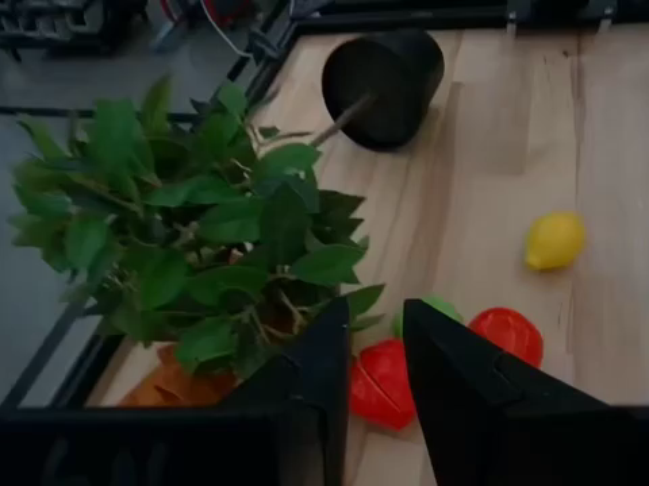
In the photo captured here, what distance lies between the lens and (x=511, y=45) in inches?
22.18

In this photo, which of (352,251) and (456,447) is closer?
(456,447)

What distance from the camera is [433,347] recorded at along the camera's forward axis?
8.0 cm

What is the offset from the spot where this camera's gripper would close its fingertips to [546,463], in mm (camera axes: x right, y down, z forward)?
(10, 4, -63)

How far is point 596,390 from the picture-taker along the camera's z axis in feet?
0.992

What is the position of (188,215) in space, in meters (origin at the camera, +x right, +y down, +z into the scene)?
(-0.073, -0.015, 0.239)

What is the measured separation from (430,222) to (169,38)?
10.529 feet

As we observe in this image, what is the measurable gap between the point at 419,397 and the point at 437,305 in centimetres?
25.4

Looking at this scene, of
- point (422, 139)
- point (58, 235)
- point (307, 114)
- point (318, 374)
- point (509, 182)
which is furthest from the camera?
point (307, 114)

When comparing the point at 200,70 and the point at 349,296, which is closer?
the point at 349,296

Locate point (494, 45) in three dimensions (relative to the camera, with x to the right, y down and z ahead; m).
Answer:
(0.225, -0.262, 0.572)

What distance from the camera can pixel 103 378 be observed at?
1.330 feet

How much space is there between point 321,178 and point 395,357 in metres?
0.249

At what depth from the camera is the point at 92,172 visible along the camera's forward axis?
0.214m

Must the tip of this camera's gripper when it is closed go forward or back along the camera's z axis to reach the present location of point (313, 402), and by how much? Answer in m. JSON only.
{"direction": "back", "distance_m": 0.050}

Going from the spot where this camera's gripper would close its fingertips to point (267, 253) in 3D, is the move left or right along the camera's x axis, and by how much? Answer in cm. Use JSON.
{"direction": "left", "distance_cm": 4.3}

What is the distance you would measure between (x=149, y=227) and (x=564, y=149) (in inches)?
16.06

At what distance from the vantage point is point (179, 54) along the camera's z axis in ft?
9.577

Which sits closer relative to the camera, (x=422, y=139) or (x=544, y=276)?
(x=544, y=276)

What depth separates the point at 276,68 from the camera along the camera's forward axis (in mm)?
645

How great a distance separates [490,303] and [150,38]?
345.4cm

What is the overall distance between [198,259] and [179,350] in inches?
1.85

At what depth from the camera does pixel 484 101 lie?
50.9 cm

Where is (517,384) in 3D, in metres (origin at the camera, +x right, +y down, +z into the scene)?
(0.028, 0.021, 0.063)

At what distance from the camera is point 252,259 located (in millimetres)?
229

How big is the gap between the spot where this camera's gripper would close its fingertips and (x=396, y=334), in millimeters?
250

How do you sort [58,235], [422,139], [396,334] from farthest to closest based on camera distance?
[422,139] → [396,334] → [58,235]
